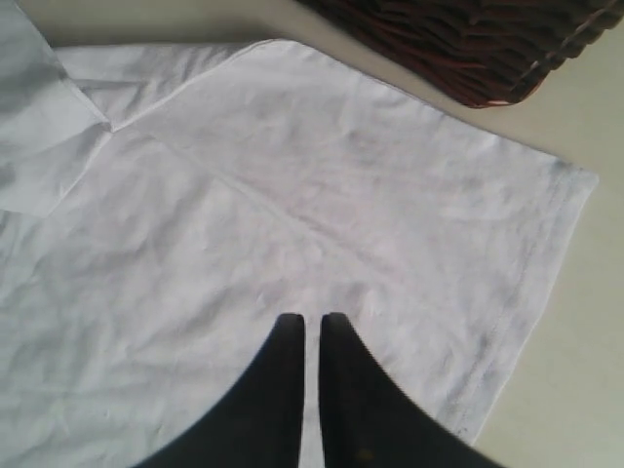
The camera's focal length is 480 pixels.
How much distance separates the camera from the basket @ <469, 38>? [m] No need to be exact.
0.24 m
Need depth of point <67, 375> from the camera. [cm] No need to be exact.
30 cm
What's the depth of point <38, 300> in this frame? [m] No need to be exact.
0.30 m
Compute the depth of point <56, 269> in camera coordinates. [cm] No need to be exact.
30 cm
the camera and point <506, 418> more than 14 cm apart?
Yep
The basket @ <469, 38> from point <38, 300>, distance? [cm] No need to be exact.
29 cm
